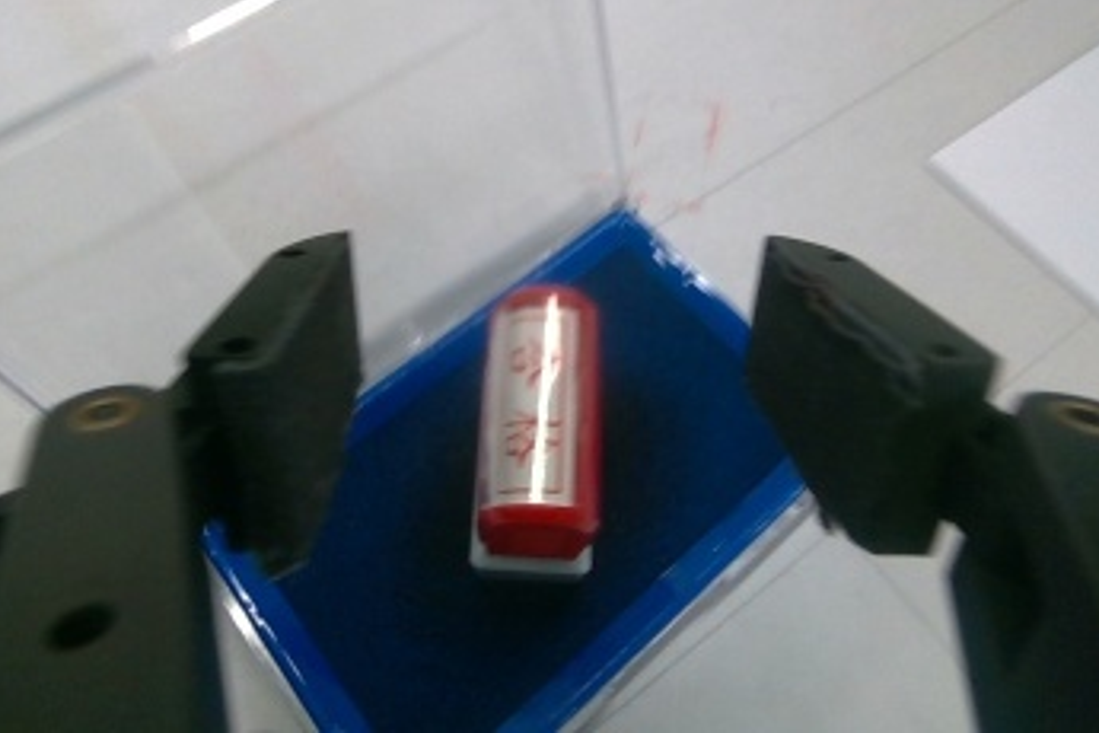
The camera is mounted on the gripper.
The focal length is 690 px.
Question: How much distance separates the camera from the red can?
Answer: Around 0.131 metres

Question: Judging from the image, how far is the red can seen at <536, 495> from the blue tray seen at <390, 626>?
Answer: Around 0.045 metres

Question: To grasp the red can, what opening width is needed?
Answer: Around 0.023 metres

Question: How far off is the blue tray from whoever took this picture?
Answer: Around 0.145 metres

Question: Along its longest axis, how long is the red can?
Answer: Around 0.060 metres

